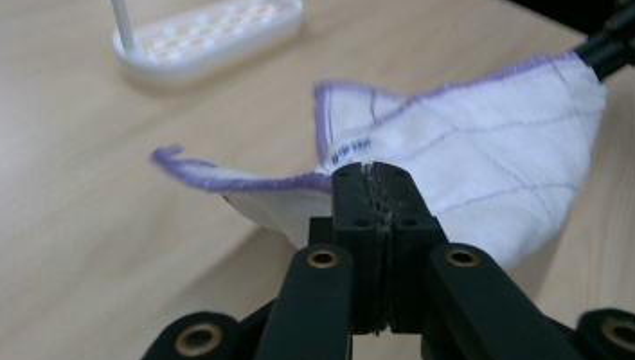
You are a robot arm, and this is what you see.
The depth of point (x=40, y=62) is 29.1 cm.
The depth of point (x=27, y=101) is 26.4 cm.
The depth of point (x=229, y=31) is 32.9 cm.
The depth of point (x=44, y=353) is 17.2 cm.
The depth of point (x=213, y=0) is 38.5 cm.
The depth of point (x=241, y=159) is 25.7 cm.
